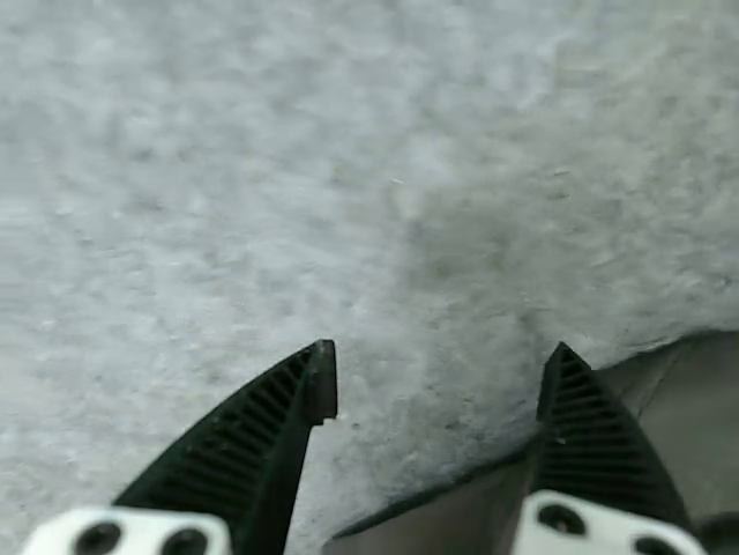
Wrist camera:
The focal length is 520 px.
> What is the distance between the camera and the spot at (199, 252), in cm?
15.2 cm
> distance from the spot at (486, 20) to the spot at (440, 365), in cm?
9.8 cm
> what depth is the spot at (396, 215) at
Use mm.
144 mm
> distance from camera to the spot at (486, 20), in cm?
12.0 cm
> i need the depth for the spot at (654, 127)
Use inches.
5.2 in
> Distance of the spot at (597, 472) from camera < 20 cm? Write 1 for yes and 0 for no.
1
